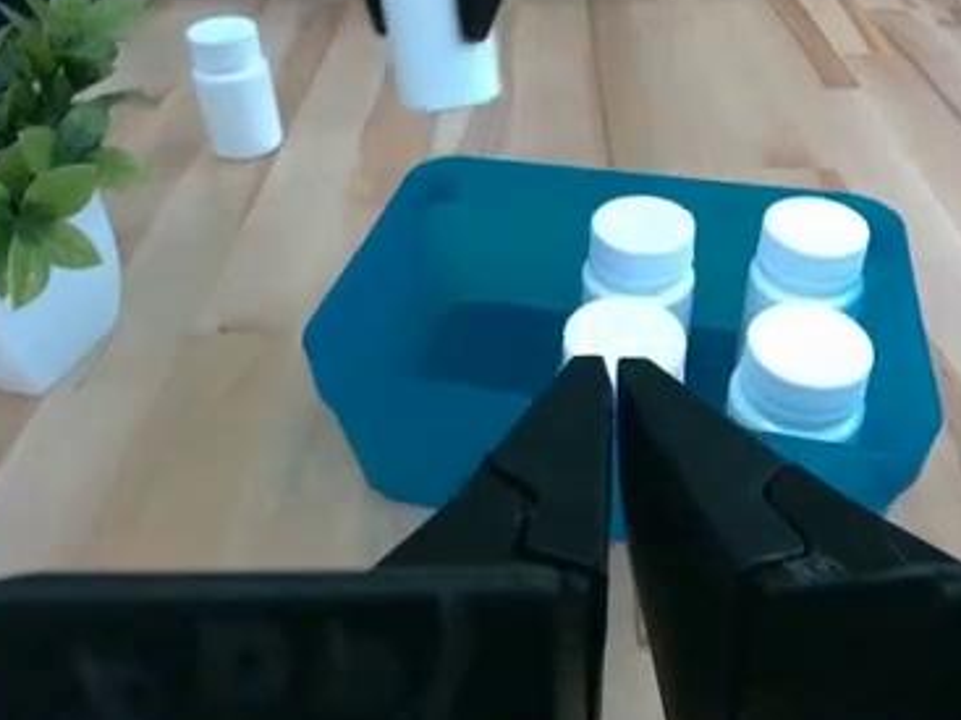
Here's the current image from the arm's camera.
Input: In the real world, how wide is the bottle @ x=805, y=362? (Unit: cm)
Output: 3.3cm.
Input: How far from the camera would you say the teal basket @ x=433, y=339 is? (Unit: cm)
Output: 35.0cm.
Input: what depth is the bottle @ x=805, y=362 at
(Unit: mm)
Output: 231mm.
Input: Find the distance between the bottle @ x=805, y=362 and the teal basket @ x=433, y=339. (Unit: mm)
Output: 167mm.
